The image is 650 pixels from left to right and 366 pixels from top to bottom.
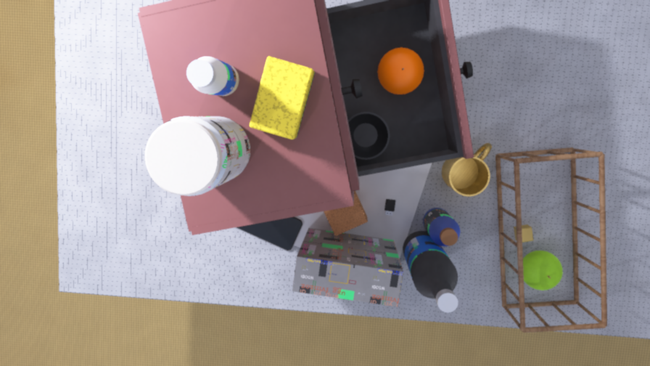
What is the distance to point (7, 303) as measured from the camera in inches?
76.12

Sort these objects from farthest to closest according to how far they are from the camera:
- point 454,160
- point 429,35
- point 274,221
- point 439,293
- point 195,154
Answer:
1. point 274,221
2. point 454,160
3. point 429,35
4. point 439,293
5. point 195,154

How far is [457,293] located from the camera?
3.398ft

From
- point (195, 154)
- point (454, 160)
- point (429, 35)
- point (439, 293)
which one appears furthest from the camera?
point (454, 160)

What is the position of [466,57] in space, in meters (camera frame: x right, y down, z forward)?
(0.278, -0.246, 0.971)

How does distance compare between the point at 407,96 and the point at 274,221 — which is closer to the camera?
the point at 407,96

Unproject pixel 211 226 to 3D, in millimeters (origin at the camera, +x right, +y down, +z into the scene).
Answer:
(-155, 59, 676)

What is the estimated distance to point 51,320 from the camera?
1.932m

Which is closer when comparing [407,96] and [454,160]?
[407,96]

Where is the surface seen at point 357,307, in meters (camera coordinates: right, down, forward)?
(0.069, 0.265, 1.053)

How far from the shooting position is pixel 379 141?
0.864m

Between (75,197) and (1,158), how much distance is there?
105.5 centimetres

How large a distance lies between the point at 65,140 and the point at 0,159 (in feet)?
3.461

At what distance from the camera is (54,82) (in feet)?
5.919

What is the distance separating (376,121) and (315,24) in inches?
10.41

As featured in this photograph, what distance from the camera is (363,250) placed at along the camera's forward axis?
0.913m

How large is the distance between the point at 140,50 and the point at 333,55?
538 mm

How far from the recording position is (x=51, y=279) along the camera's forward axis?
190.9cm

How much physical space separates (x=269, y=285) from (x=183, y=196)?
44.1 centimetres

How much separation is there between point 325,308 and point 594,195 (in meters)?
0.597

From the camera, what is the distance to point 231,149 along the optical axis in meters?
0.553

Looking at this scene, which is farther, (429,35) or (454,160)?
(454,160)

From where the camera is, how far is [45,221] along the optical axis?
6.162 feet
